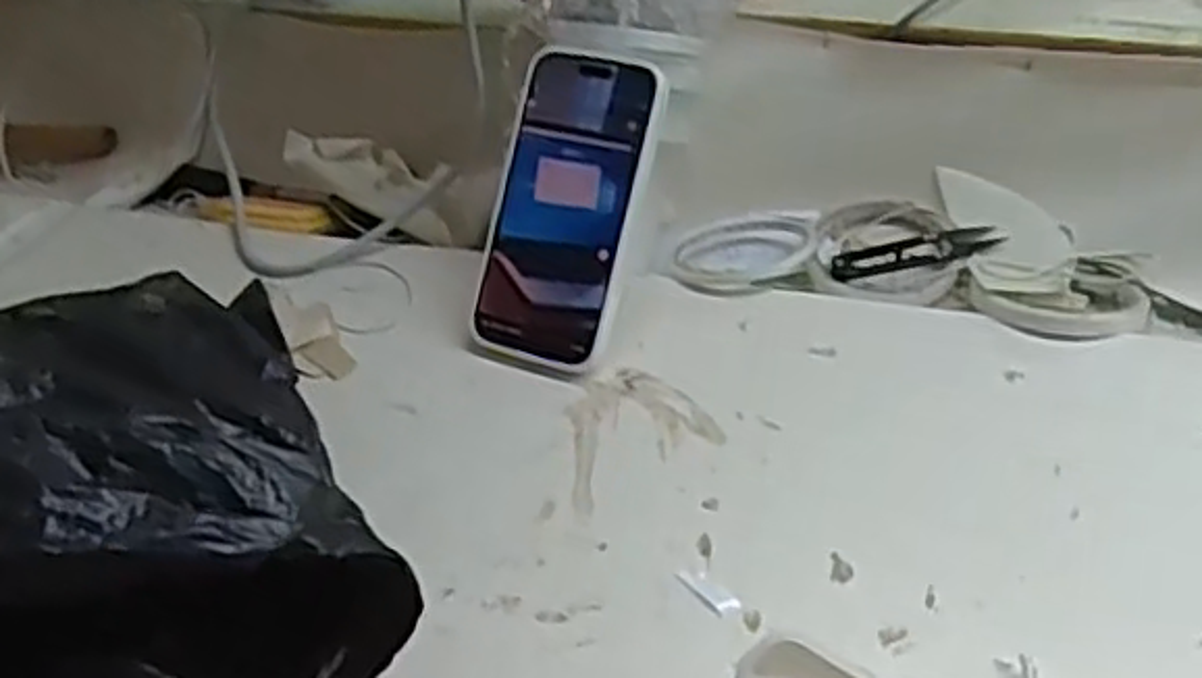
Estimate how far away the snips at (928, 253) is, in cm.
68.7
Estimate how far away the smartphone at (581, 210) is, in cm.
63.3
